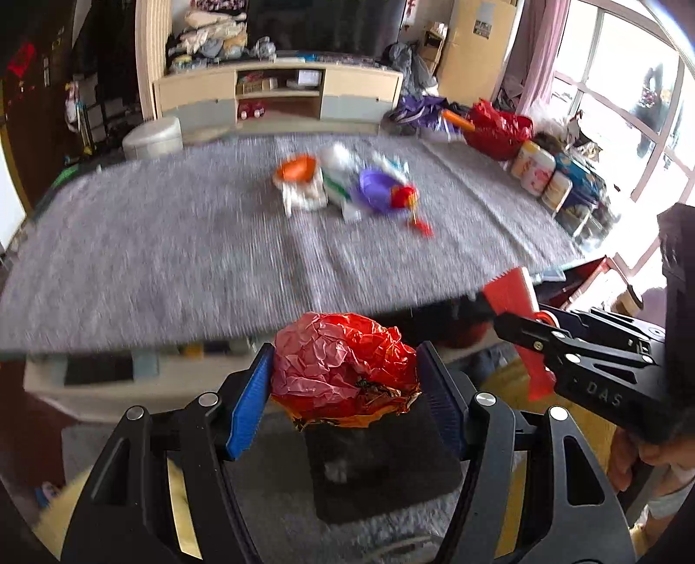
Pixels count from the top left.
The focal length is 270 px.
Query: Which one is less deep in the scene, point (469, 64) or point (371, 466)?
Result: point (371, 466)
Query: camera to point (526, 87) distance pls
Use metres. A rough figure will do. Digits only.
Result: 1.20
Query: Where along the depth axis is point (214, 481), counting from the camera, in metres? A rough figure will do. Digits only.
Result: 0.04
Query: Length of the straight line joining point (278, 374) and point (371, 466), in metres? A rough figure will do. Digits only.
Result: 0.43
